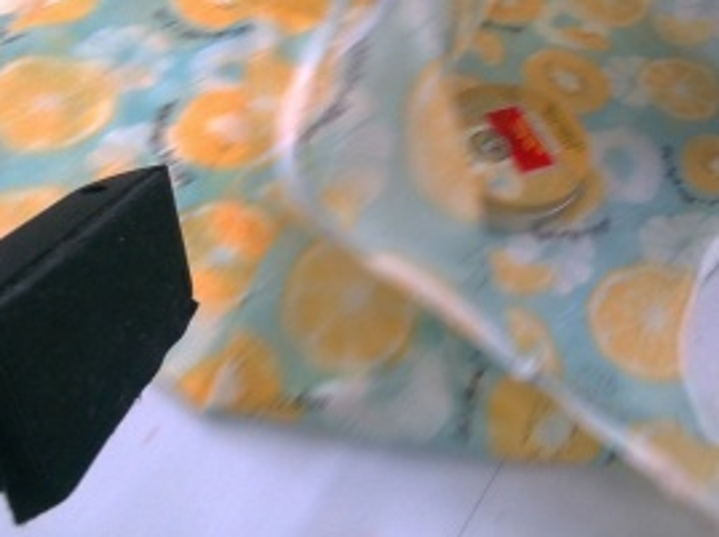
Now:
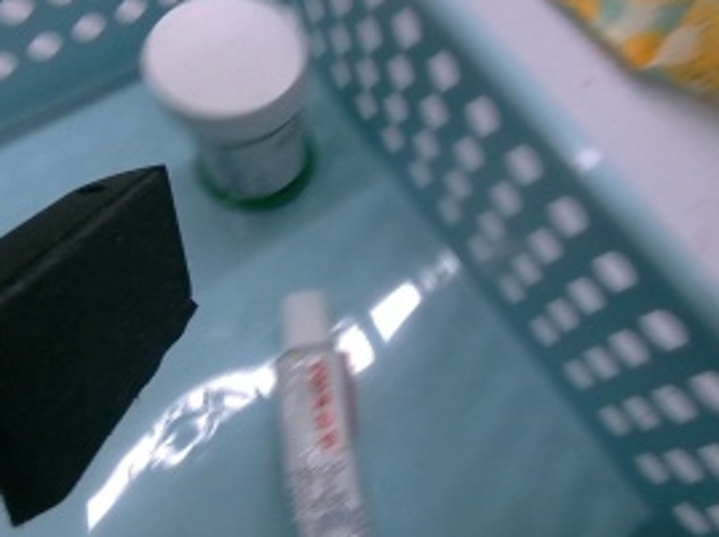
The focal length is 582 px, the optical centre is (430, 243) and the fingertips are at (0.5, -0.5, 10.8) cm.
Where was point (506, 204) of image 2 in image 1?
out of view
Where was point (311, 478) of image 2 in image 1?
out of view
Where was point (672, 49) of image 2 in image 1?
[221, 387]
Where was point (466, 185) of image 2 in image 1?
out of view
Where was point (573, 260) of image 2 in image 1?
out of view
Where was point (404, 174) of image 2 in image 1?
out of view
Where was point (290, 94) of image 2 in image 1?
out of view
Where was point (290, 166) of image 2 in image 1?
out of view
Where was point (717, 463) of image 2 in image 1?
out of view
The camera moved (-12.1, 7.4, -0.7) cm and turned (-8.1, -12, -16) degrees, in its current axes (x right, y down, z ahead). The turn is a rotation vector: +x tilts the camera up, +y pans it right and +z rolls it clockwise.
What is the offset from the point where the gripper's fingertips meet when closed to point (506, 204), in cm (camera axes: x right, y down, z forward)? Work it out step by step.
In image 1: out of view, so can't triangulate
Depth by eye ≈ 14.3 cm
Right of the camera = (x - centre x) · depth / focal length = (506 - 430) · 14.3 / 582 = 1.9 cm
Down from the camera = (y - centre y) · depth / focal length = (204 - 243) · 14.3 / 582 = -1.0 cm
Offset = (right, down, depth) - fingertips = (1.9, -1.0, 14.3) - (0.5, -0.5, 10.8) = (1.4, -0.5, 3.5) cm
Would the fingertips close on that exact spot? no
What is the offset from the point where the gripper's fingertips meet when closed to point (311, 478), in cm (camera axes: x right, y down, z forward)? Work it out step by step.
In image 1: out of view, so can't triangulate
Depth by eye ≈ 14.2 cm
Right of the camera = (x - centre x) · depth / focal length = (311 - 430) · 14.2 / 582 = -2.9 cm
Down from the camera = (y - centre y) · depth / focal length = (478 - 243) · 14.2 / 582 = 5.7 cm
Offset = (right, down, depth) - fingertips = (-2.9, 5.7, 14.2) - (0.5, -0.5, 10.8) = (-3.4, 6.2, 3.4) cm
Would the fingertips close on that exact spot? no
